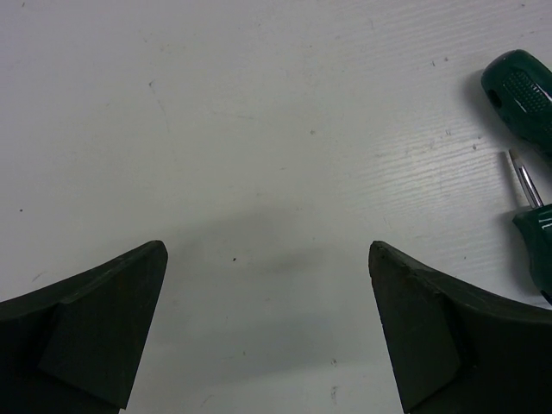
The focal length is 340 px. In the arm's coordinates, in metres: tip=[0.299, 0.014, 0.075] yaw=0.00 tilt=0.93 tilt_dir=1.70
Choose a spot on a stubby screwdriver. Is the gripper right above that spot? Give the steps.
Stubby screwdriver: at (533, 223)
Where the gripper would land: (290, 240)
Offset right in the picture ≈ 0.137 m
Offset up in the picture ≈ 0.010 m
Picture right, in the arm's axes = (cos(yaw), sin(yaw)) = (cos(0.00), sin(0.00)) = (1.000, 0.000)
Picture up, in the arm's axes = (-sin(yaw), cos(yaw)) = (0.000, 1.000)
Move = offset right × picture right + offset up × picture up = 0.137 × (1.000, 0.000) + 0.010 × (0.000, 1.000) = (0.137, 0.010) m
New position = tip + move = (0.299, 0.014) + (0.137, 0.010) = (0.436, 0.024) m
Distance to move = √(0.137² + 0.010²) = 0.137 m
Lined up (within 0.02 m)? 0.137 ≥ 0.02, so no
